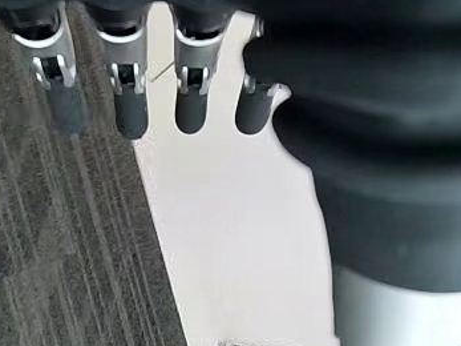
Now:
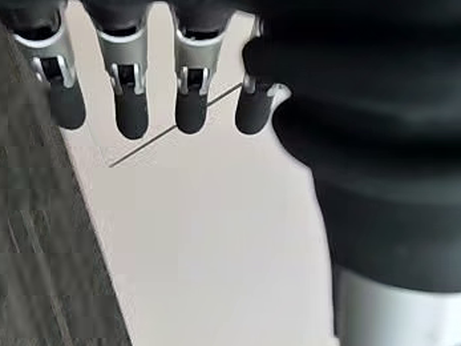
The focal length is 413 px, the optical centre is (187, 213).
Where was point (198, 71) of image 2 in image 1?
on the gripper
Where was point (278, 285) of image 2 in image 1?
[303, 183]
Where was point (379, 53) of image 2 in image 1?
on the gripper
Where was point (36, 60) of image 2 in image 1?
on the gripper
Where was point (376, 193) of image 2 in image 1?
on the gripper
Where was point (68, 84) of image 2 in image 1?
on the gripper
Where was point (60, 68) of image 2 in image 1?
on the gripper
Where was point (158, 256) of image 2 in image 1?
[193, 171]
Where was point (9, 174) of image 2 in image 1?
hidden
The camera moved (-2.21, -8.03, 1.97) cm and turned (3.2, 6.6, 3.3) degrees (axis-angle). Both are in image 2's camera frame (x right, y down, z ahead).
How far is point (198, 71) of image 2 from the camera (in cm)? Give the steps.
Match in image 1: it moves with the camera, so can't triangulate
Depth ≈ 14.4 cm
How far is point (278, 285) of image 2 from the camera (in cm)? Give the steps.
Match in image 1: (303, 183)
Lens distortion: small
Without the rotation = (303, 183) rotated by (-3.2, -6.6, -3.3) degrees = (252, 201)
Disparity in y = 201 - 285 = -84 px
Pixels from centre = 201 - 213 = -12 px
Depth = (focal length · move down - pixels from centre · move ahead) / disparity = (413 · (-8.03) - (-12) · 1.97) / (-84) = (-3316.39 - (-23.64)) / (-84) = -3292.75 / (-84) = 39.2 cm
